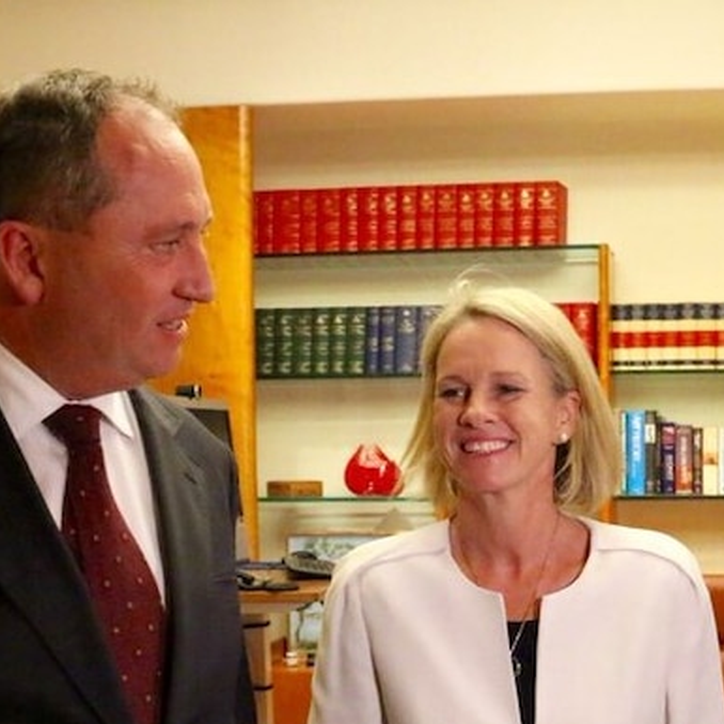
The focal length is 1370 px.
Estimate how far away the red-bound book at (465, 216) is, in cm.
519.7
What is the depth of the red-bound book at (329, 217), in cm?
524.6
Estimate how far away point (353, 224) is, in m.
5.238
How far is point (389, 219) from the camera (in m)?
5.219
